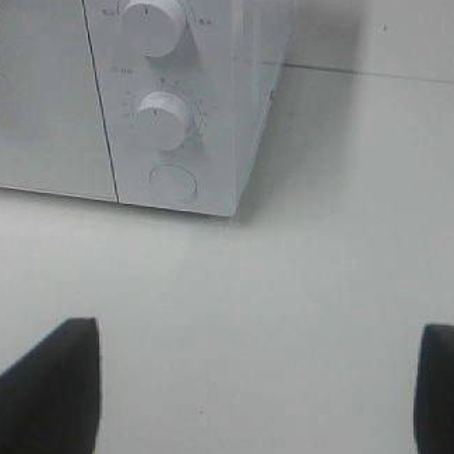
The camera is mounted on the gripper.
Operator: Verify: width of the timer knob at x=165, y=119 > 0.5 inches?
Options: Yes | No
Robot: Yes
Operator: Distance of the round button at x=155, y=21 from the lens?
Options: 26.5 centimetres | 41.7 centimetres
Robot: 26.5 centimetres
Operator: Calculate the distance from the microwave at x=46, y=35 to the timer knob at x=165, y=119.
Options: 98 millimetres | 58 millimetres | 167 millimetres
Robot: 58 millimetres
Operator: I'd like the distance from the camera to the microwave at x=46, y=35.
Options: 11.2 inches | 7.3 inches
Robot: 11.2 inches
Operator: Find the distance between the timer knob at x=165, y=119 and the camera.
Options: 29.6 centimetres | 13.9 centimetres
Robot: 29.6 centimetres
